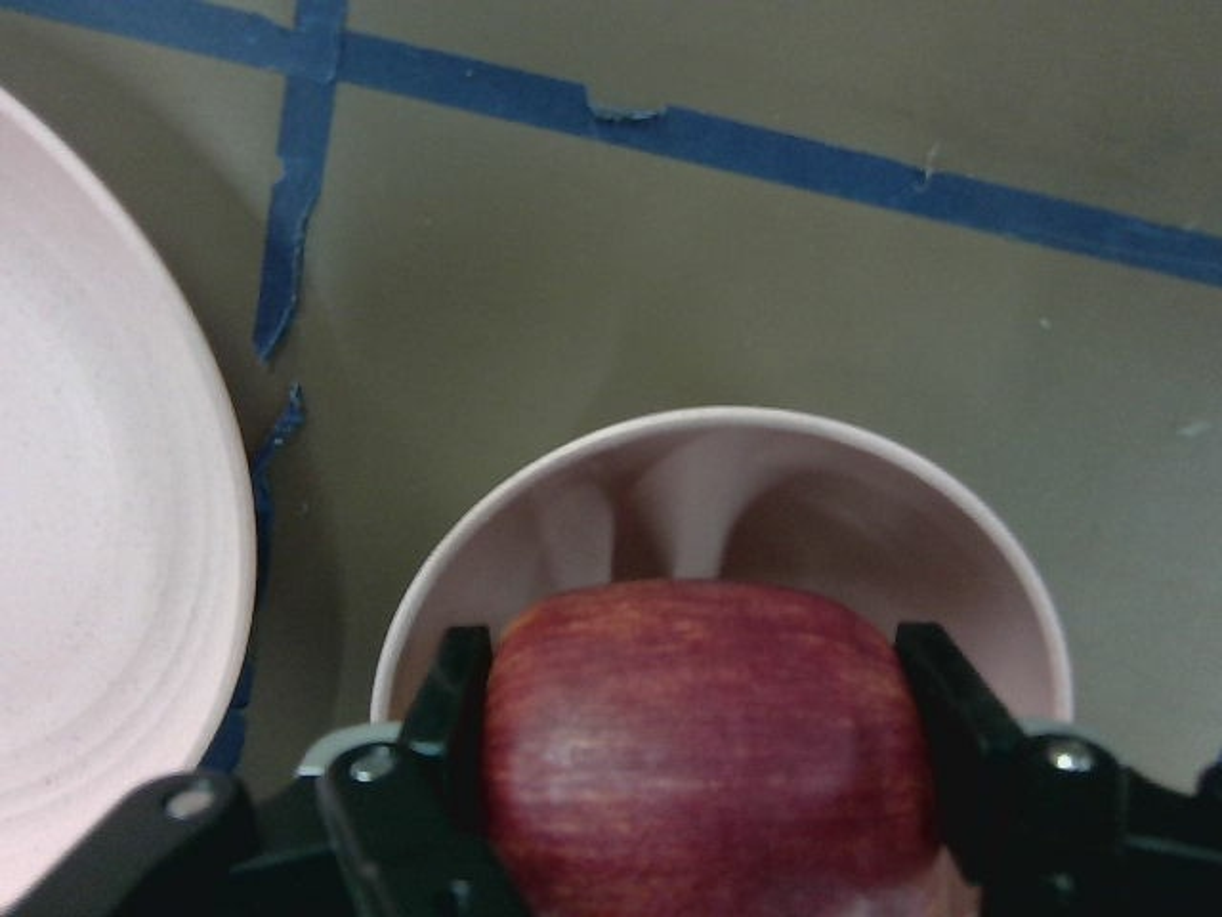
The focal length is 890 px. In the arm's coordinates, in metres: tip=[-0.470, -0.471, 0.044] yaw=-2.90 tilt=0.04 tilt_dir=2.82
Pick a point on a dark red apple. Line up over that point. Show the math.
Dark red apple: at (697, 734)
Spot straight below the gripper: (691, 671)
Error right in the picture: about -0.002 m
Error up in the picture: about 0.011 m, ignoring height (the point only appears below the landing spot because of the viewpoint)
Picture right, in the arm's axes = (cos(yaw), sin(yaw)) = (cos(-2.90), sin(-2.90)) = (-0.971, -0.239)
Picture up, in the arm's axes = (-sin(yaw), cos(yaw)) = (0.239, -0.971)
Move = error right * picture right + error up * picture up = -0.002 * (-0.971, -0.239) + 0.011 * (0.239, -0.971) = (0.005, -0.010) m
Target = tip + move = (-0.470, -0.471) + (0.005, -0.010) = (-0.465, -0.481) m
Distance to move = sqrt(0.005^2 + (-0.010)^2) = 0.011 m
Lined up before the move (within 0.02 m)? 0.011 < 0.02, so yes
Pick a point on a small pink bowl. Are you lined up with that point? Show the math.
Small pink bowl: at (802, 480)
Spot straight below the gripper: (691, 671)
Error right in the picture: about 0.026 m
Error up in the picture: about 0.026 m
Picture right, in the arm's axes = (cos(yaw), sin(yaw)) = (cos(-2.90), sin(-2.90)) = (-0.971, -0.239)
Picture up, in the arm's axes = (-sin(yaw), cos(yaw)) = (0.239, -0.971)
Move = error right * picture right + error up * picture up = 0.026 * (-0.971, -0.239) + 0.026 * (0.239, -0.971) = (-0.019, -0.031) m
Target = tip + move = (-0.470, -0.471) + (-0.019, -0.031) = (-0.489, -0.502) m
Distance to move = sqrt((-0.019)^2 + (-0.031)^2) = 0.036 m
Lined up (within 0.02 m)? 0.036 >= 0.02, so no
